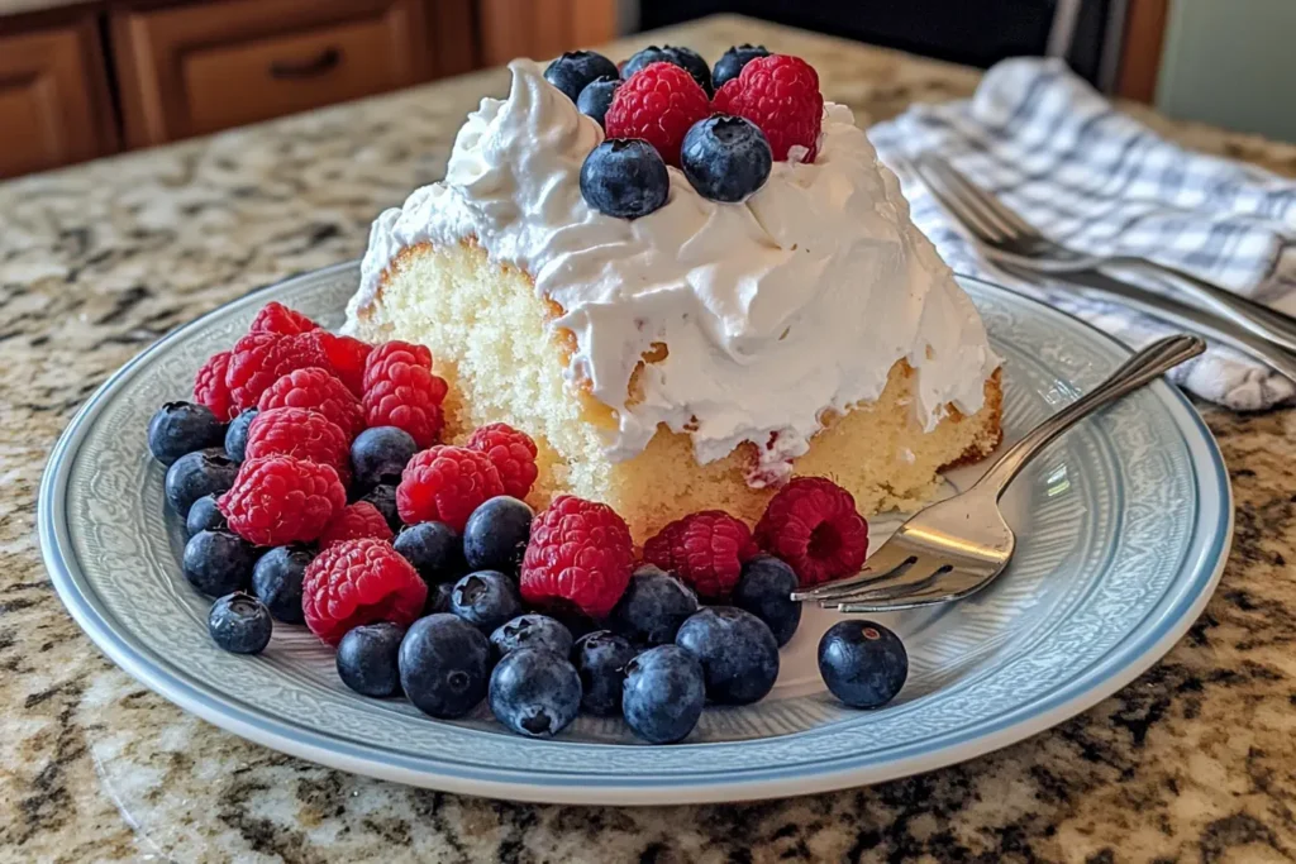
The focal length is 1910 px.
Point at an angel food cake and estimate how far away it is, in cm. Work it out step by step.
Location: (684, 295)
Endpoints: (387, 213), (1000, 388)
Size in pixels = sqrt((1000 - 387)**2 + (388 - 213)**2) = 637 px
True size ~ 13.0 cm
Distance = focal length * true size / size in pixels = 1910 * 13.0 / 637 = 39.0 cm
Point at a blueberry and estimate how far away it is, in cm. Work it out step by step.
Location: (663, 693)
Endpoints: (656, 743), (671, 645)
Size in pixels = sqrt((671 - 656)**2 + (743 - 645)**2) = 99 px
True size ~ 1.7 cm
Distance = focal length * true size / size in pixels = 1910 * 1.7 / 99 = 32.8 cm
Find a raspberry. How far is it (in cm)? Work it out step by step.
Location: (577, 555)
Endpoints: (563, 600), (592, 501)
Size in pixels = sqrt((592 - 563)**2 + (600 - 501)**2) = 103 px
True size ~ 1.9 cm
Distance = focal length * true size / size in pixels = 1910 * 1.9 / 103 = 35.2 cm
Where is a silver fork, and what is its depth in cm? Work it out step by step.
Location: (975, 514)
Endpoints: (843, 610), (1185, 334)
Size in pixels = sqrt((1185 - 843)**2 + (610 - 334)**2) = 439 px
True size ~ 8.7 cm
Distance = focal length * true size / size in pixels = 1910 * 8.7 / 439 = 37.9 cm
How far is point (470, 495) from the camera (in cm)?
37.4
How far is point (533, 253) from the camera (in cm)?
38.8
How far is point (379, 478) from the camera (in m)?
0.393
